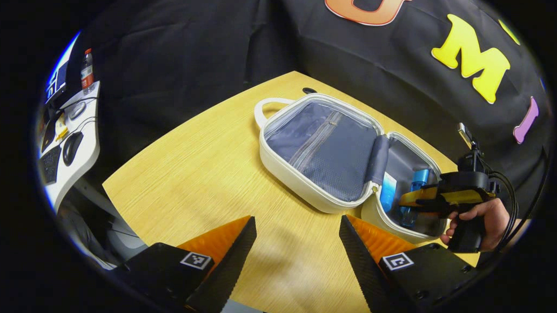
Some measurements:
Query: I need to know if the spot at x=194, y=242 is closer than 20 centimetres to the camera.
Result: Yes.
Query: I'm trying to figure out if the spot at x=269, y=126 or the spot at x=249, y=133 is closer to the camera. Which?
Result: The spot at x=269, y=126.
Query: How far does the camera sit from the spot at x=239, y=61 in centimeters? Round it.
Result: Around 58 centimetres.
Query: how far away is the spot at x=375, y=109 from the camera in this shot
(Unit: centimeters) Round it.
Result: Around 55 centimetres.
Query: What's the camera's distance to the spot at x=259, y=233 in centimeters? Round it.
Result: Around 22 centimetres.
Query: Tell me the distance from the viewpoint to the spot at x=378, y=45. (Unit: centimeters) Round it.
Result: Around 38 centimetres.
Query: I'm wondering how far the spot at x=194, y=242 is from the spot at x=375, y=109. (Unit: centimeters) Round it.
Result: Around 68 centimetres.
